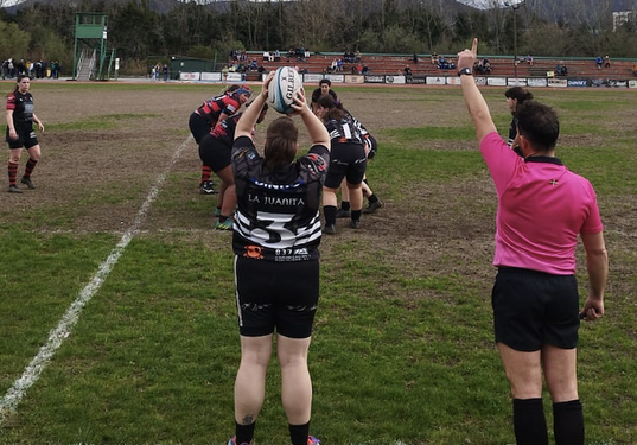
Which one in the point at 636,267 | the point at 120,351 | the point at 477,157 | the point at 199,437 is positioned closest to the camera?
the point at 199,437

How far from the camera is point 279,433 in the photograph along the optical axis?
4.93 m

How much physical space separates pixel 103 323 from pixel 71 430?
2.10 meters

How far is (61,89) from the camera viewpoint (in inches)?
1836

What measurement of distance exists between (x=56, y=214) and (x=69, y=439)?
744 centimetres

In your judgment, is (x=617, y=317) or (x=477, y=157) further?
(x=477, y=157)

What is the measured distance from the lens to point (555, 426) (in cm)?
400

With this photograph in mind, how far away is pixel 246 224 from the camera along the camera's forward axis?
4279mm

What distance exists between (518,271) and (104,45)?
7110 cm

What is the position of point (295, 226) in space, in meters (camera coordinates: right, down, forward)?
(-0.14, 0.02, 4.24)

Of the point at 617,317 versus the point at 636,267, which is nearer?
the point at 617,317

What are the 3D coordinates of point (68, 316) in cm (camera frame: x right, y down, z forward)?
(-257, 96, 708)

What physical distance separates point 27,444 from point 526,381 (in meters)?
3.30

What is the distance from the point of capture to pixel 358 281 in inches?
329

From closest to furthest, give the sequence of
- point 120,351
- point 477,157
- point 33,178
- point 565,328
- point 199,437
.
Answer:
point 565,328 → point 199,437 → point 120,351 → point 33,178 → point 477,157

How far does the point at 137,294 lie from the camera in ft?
25.4

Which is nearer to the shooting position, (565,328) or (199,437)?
(565,328)

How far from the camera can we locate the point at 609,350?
6449mm

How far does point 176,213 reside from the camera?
11.8 metres

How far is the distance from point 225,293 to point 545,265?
4634mm

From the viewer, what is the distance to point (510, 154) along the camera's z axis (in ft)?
12.8

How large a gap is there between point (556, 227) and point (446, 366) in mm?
2555

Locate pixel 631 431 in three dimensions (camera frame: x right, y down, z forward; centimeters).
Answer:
(221, 148, 499)
